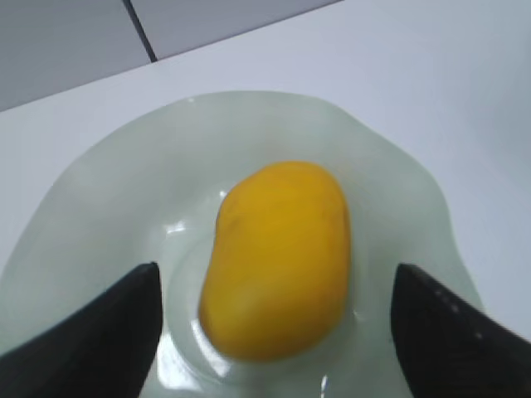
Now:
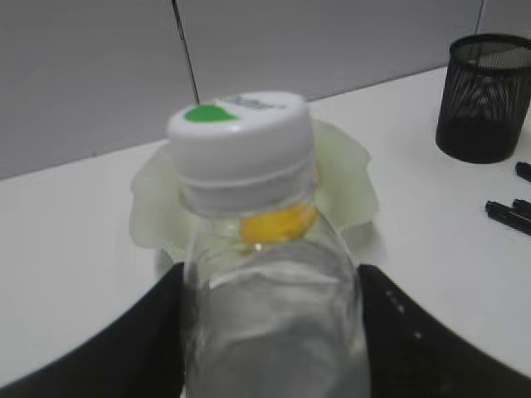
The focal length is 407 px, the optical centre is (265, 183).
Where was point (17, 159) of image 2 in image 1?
out of view
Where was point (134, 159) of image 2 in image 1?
[40, 125]
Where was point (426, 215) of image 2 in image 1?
[529, 269]
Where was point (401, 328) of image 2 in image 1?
on the gripper
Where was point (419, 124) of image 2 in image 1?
[511, 59]
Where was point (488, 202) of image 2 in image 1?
out of view
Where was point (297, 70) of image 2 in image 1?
out of view
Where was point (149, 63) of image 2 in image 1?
out of view
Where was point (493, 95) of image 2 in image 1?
out of view
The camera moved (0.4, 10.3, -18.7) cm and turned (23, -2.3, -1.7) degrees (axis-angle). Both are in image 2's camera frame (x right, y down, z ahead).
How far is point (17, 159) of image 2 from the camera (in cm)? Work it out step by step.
Same point in image 1: out of view, so can't triangulate
Estimated depth ≈ 47.3 cm
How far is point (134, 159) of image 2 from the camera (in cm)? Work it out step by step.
Same point in image 1: (40, 125)
Lens distortion: small
Without the rotation = (40, 125) rotated by (-23, 2.3, 1.7) degrees = (56, 284)
Disparity in y = 284 - 159 = 125 px
Pixels from centre = 284 - 183 = 101 px
Depth = (focal length · move down - pixels from centre · move ahead) / disparity = (407 · 10.3 - 101 · (-18.7)) / 125 = (4192.1 - (-1888.7)) / 125 = 6080.8 / 125 = 48.6 cm
